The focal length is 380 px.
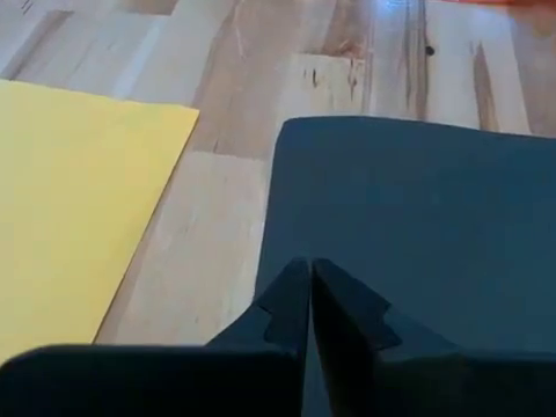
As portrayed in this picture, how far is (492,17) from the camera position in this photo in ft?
0.793

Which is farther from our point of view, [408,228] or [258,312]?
[408,228]

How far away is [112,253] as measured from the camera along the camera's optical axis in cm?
16.6

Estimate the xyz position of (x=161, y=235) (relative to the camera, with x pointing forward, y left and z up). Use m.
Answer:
(0.170, 0.053, -0.012)

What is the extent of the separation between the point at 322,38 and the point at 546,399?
0.776ft

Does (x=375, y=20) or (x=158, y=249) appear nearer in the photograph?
(x=158, y=249)

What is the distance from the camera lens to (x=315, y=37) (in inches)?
9.31

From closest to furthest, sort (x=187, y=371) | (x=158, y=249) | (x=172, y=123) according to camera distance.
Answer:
1. (x=187, y=371)
2. (x=158, y=249)
3. (x=172, y=123)

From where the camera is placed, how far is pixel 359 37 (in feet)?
0.771

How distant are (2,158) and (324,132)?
0.557ft

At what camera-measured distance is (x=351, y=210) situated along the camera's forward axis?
17.3 centimetres

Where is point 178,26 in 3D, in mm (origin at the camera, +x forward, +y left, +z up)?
(247, 65, 120)

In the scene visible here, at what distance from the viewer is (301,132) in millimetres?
196

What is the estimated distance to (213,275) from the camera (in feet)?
0.523

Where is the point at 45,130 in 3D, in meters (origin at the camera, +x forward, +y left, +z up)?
(0.204, 0.127, 0.043)

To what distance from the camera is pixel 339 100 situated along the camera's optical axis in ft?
0.684

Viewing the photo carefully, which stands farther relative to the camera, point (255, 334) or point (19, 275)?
point (19, 275)

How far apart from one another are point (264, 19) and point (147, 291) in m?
0.189

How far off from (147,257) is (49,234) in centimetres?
5.0

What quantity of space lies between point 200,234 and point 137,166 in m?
0.053

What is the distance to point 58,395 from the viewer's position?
1.41 inches

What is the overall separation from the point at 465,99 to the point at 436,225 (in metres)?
0.085

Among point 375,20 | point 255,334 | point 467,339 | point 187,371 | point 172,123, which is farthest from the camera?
point 375,20
